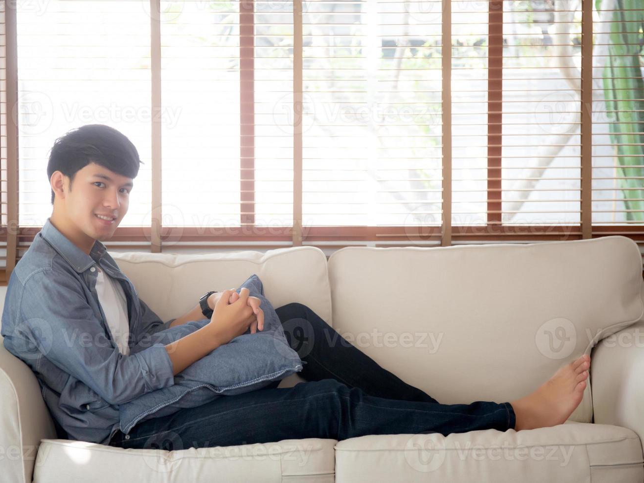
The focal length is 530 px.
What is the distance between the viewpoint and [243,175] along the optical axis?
217cm

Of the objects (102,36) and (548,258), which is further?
(102,36)

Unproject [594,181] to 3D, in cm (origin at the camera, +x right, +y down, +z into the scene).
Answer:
(120, -26, 229)

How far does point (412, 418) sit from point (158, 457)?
24.0 inches

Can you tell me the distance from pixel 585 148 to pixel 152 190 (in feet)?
5.74

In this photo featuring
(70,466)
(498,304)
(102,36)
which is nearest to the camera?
(70,466)

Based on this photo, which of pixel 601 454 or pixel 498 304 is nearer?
pixel 601 454

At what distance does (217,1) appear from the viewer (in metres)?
2.14

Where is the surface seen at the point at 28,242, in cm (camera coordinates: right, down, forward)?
(-116, 0, 209)

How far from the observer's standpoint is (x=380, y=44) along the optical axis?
2138mm

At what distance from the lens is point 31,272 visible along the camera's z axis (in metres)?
1.25

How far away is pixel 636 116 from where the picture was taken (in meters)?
2.17

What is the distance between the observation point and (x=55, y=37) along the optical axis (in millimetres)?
2103

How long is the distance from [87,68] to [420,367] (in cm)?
172

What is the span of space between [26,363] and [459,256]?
4.19 ft

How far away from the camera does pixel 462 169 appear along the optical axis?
2.16 m

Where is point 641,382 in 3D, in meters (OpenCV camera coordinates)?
(0.80, 0.36, 1.31)

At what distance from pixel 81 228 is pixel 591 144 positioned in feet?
6.25

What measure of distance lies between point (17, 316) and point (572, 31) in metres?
2.28

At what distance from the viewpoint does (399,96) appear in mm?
2147

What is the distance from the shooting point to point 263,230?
2.16 metres

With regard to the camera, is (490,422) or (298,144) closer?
(490,422)

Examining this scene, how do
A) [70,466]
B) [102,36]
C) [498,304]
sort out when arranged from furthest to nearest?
[102,36]
[498,304]
[70,466]
